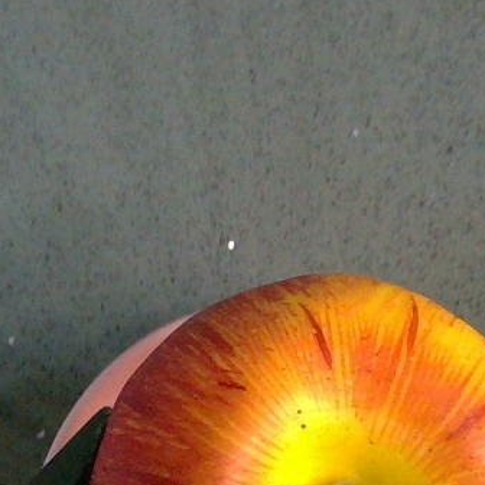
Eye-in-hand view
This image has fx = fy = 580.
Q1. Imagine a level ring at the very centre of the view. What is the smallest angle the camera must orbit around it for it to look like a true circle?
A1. approx. 31 deg

